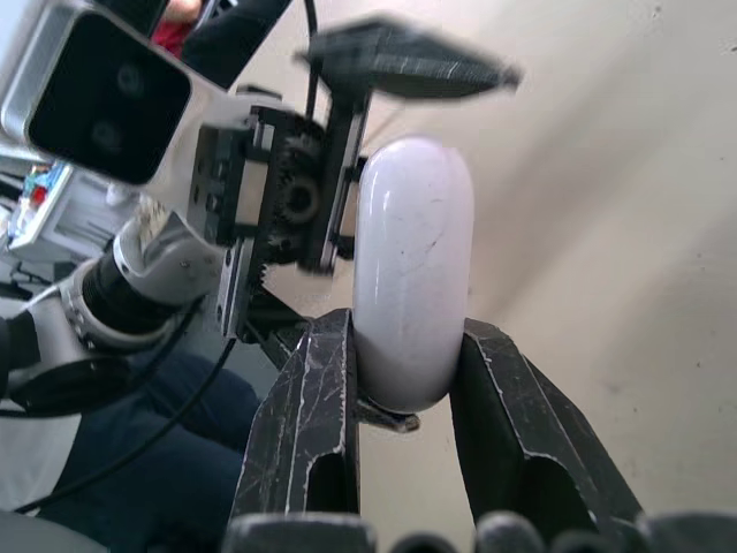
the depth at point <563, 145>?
Close to 20.3 cm.
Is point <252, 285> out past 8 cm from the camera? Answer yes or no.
Yes.
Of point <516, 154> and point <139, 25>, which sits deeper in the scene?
My answer is point <516, 154>.
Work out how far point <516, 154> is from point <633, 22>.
Roughly 7.6 cm.
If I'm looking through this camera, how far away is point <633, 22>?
Its depth is about 20.2 cm.
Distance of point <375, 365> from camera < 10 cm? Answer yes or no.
Yes.
